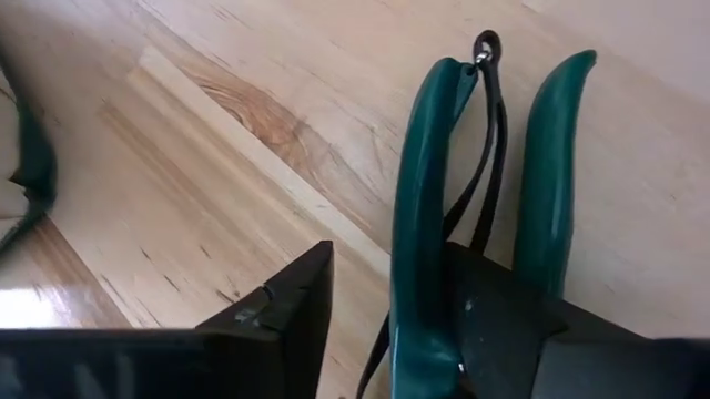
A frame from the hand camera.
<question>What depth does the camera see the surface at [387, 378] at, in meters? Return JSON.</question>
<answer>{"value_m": 0.117}</answer>
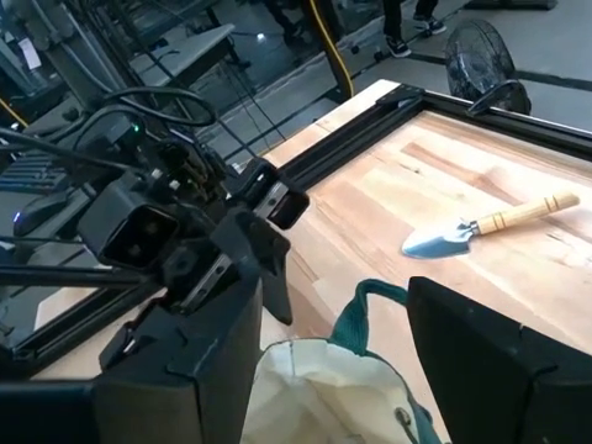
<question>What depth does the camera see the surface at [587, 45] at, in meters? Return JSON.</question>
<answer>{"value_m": 2.168}</answer>
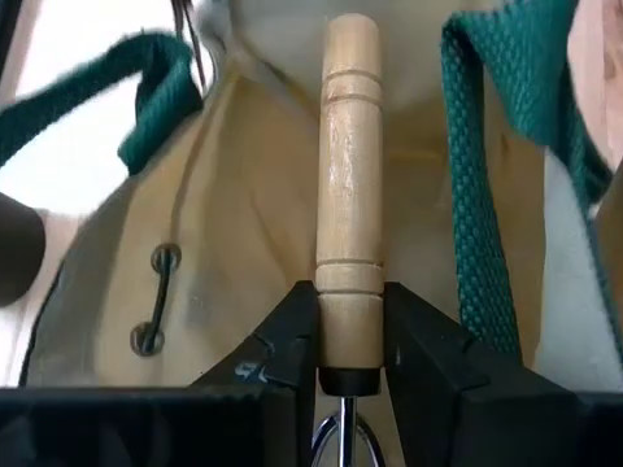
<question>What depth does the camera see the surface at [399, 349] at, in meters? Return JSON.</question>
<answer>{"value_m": 0.088}</answer>
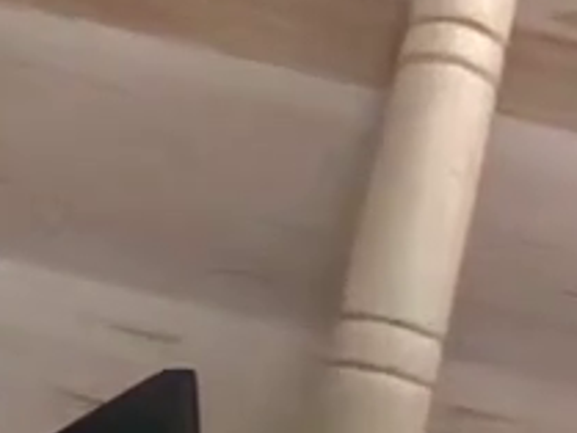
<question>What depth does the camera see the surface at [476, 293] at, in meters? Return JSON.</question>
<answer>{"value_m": 0.158}</answer>
